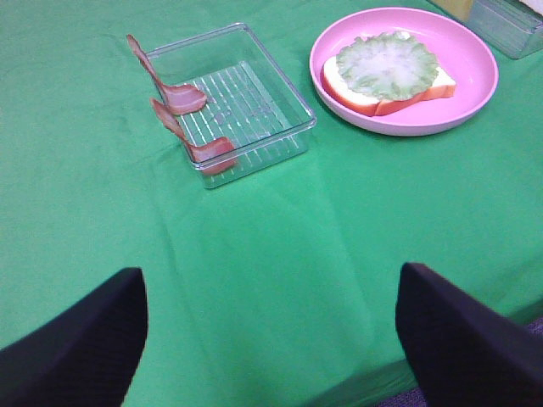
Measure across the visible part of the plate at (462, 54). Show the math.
Actual span ≈ 20.7 cm
Opposite edges: (310, 66), (497, 77)
Span in the image = sqrt((497 - 310)^2 + (77 - 66)^2) = 187 px
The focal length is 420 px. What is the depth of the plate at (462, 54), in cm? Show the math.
Distance = focal length * actual span / span in the image = 420 * 20.7 / 187 = 46.5 cm
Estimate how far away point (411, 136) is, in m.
0.458
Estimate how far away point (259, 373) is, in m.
0.325
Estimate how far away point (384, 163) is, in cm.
43.9
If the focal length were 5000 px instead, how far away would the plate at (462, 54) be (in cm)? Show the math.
Distance = focal length * actual span / span in the image = 5000 * 20.7 / 187 = 553.5 cm
